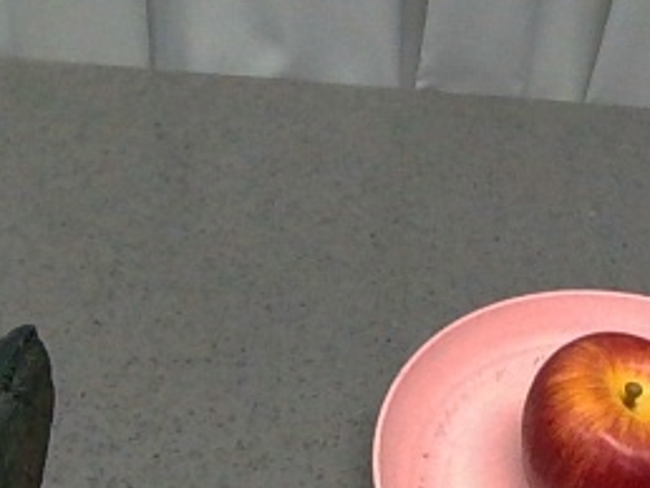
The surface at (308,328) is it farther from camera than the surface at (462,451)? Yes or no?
Yes.
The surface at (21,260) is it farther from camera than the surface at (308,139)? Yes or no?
No.
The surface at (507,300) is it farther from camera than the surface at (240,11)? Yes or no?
No.
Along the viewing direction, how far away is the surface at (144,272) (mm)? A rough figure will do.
Roughly 569 millimetres.
